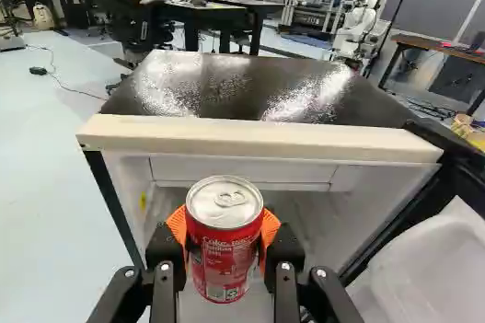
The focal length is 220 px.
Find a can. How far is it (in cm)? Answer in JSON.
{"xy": [225, 205], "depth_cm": 15.6}
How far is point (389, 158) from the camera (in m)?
0.273
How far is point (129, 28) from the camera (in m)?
1.689
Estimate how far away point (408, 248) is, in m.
0.269
